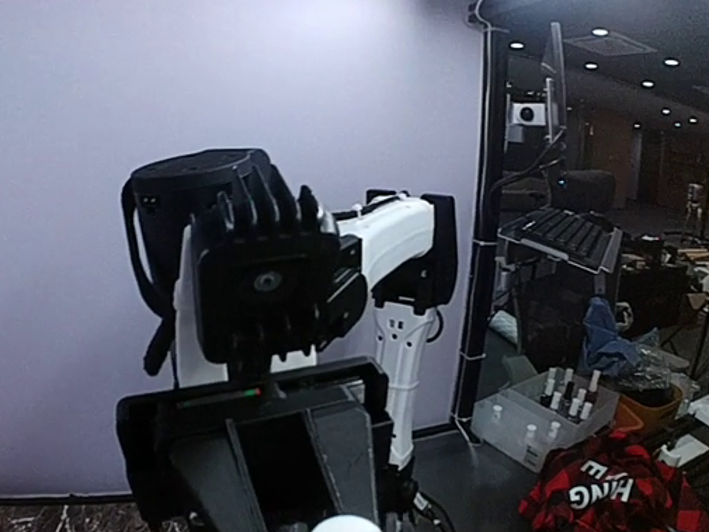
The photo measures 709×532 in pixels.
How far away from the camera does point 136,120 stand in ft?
1.864

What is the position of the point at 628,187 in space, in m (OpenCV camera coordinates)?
(2.645, -0.780, 4.122)

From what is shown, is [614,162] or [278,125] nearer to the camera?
[278,125]

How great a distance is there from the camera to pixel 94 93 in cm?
54.0

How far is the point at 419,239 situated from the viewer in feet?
1.491

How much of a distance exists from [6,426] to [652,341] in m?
1.795

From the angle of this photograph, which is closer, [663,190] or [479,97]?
[479,97]

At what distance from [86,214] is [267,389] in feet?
1.770

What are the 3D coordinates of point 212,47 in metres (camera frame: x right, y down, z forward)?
(-0.185, -0.292, 0.576)

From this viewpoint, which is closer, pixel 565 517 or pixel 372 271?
pixel 372 271

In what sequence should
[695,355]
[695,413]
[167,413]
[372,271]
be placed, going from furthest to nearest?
[695,355]
[695,413]
[372,271]
[167,413]

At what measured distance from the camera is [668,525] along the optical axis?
1.792 feet

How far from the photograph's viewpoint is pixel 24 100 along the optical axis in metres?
0.507

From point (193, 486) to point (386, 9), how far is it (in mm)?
679

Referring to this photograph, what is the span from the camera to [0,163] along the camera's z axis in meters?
0.515

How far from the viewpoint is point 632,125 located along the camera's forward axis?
3973 mm

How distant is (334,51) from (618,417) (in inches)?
48.02

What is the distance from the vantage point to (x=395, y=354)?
1.694 ft

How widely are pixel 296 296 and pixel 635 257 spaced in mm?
3880

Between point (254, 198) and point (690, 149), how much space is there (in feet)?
17.972

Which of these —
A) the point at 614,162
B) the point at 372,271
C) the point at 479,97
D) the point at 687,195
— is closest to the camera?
the point at 372,271

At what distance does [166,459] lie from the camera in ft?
0.445

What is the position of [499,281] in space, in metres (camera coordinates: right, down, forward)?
(0.244, 0.025, 0.791)
